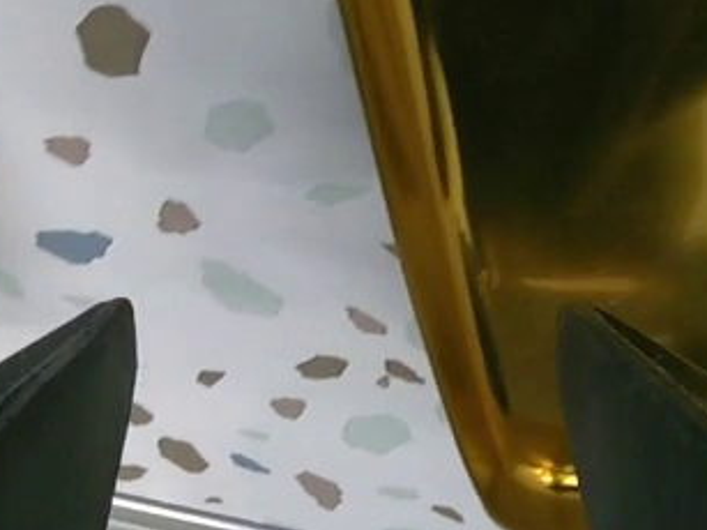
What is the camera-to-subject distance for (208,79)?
0.488 ft

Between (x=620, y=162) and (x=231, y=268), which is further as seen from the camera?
(x=231, y=268)

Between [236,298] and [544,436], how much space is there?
7.2 cm

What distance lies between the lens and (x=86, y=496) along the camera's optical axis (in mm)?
125

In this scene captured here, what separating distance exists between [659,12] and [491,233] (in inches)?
1.94

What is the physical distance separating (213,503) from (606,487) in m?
0.180

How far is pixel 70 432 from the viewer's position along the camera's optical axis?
4.62 inches

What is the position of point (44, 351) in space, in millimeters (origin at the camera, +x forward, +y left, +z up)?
(118, 40, -11)

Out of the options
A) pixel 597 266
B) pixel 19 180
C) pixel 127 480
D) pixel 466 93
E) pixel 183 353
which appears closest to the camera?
pixel 466 93

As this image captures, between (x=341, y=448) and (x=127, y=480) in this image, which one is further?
(x=127, y=480)

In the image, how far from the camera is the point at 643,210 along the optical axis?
144 mm

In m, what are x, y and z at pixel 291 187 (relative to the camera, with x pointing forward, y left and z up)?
(0.164, 0.011, 0.014)

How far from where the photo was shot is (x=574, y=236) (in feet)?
0.495

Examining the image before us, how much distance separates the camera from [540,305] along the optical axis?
0.543ft

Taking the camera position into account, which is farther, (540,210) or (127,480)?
(127,480)

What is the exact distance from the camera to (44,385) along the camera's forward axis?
10.8cm

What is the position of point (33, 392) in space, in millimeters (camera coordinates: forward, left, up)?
(104, 36, -14)

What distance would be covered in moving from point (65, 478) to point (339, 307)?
0.269ft

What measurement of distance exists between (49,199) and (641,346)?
0.121m

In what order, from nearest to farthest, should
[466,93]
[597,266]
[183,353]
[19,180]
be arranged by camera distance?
[466,93] < [597,266] < [19,180] < [183,353]

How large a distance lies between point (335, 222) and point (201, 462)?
11.9cm

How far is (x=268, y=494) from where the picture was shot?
0.266 metres

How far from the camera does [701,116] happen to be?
0.128m
